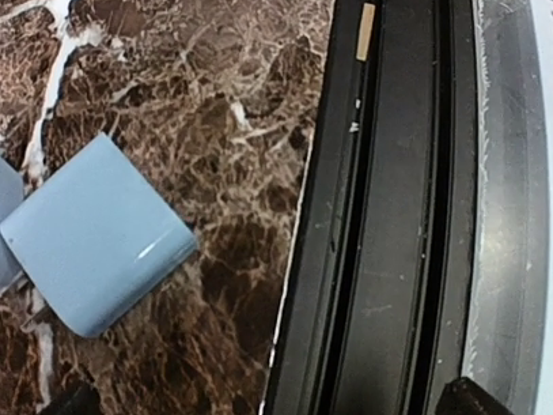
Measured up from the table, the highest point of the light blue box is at 27 mm.
